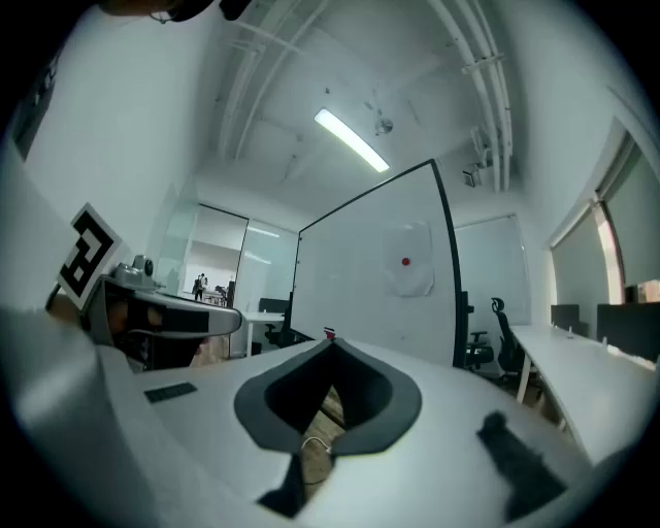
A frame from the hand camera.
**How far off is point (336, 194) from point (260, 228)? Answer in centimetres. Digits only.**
204

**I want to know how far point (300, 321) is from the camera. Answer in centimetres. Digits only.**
114

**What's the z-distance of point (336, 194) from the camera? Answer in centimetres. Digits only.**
367

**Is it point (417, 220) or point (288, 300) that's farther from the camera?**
point (288, 300)

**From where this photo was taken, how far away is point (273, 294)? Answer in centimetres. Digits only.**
269

